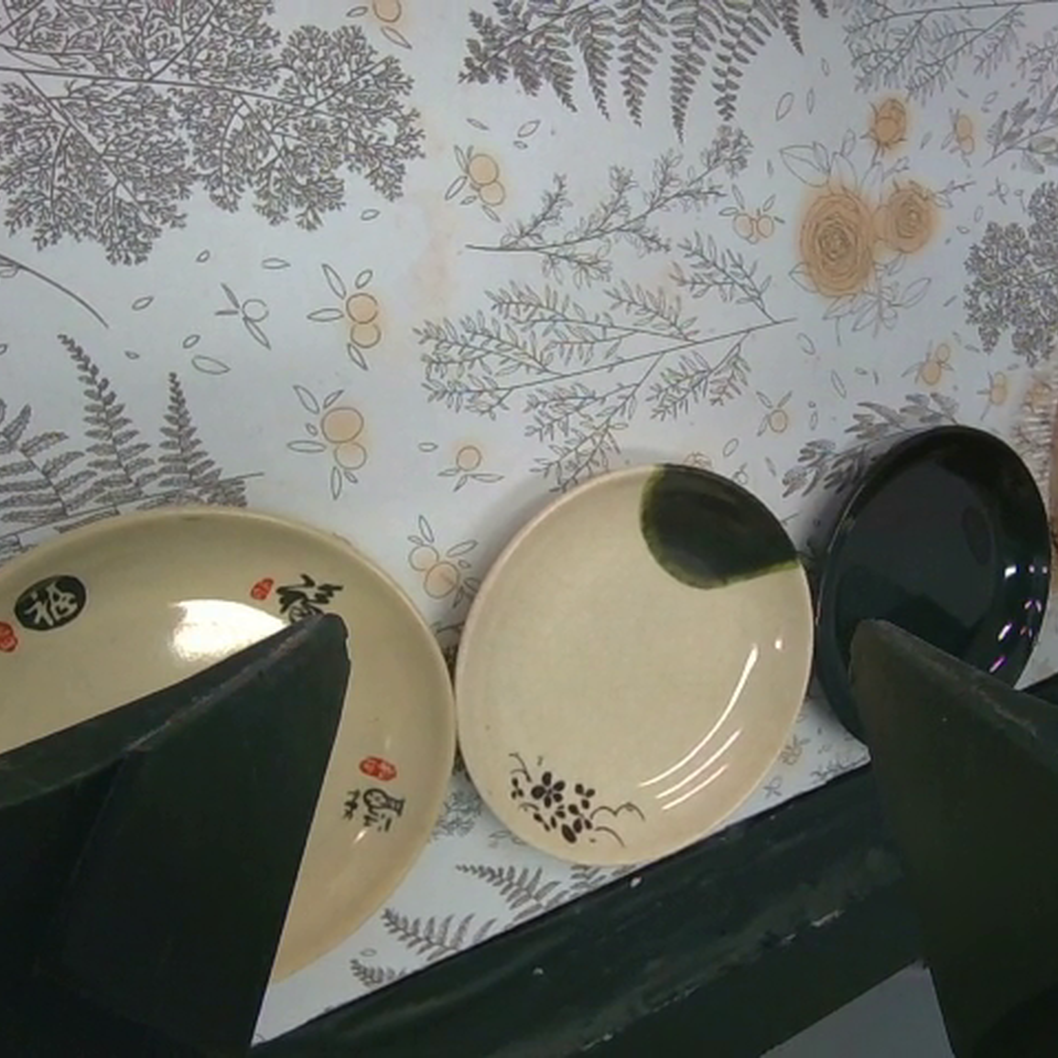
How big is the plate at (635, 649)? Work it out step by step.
True size ≈ 14.9 cm
Edge pixels: (633, 470), (633, 862)
Apparent size = 862 - 470 = 392 px
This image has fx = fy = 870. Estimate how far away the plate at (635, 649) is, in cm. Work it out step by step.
Depth = focal length * true size / apparent size = 870 * 14.9 / 392 = 33.1 cm
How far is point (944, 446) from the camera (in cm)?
37.8
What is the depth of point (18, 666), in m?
0.233
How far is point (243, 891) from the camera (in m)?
0.109
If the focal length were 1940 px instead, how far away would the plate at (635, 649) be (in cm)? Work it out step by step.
Depth = focal length * true size / apparent size = 1940 * 14.9 / 392 = 73.7 cm
